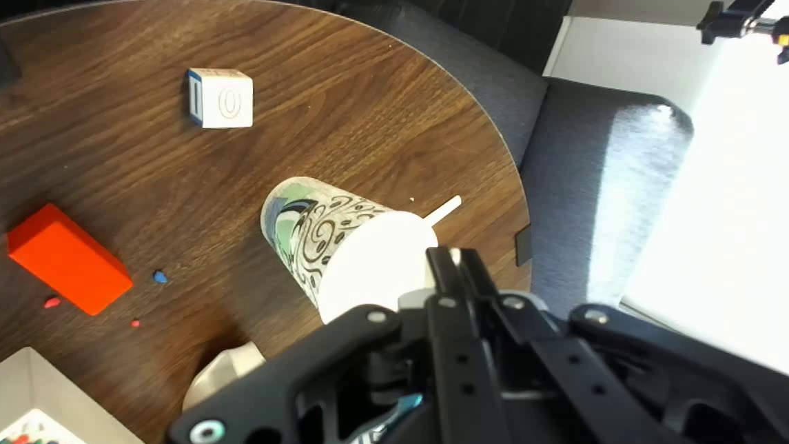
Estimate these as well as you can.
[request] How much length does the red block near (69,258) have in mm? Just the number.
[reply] 66
